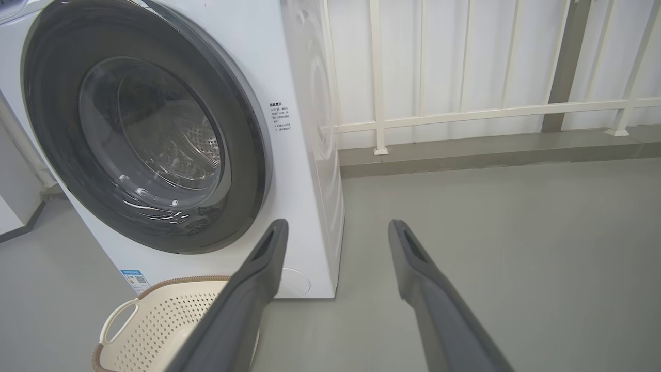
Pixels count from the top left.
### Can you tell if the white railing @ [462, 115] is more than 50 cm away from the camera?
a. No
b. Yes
b. Yes

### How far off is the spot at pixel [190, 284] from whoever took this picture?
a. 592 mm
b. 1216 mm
a. 592 mm

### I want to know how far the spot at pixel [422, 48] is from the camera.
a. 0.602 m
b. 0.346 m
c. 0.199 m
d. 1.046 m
d. 1.046 m

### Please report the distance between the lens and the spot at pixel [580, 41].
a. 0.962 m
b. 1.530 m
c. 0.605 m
a. 0.962 m

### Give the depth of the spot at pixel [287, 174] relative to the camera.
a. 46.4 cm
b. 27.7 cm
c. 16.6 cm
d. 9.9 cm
a. 46.4 cm

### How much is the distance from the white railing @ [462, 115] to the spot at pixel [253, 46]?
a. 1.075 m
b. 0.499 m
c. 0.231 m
a. 1.075 m

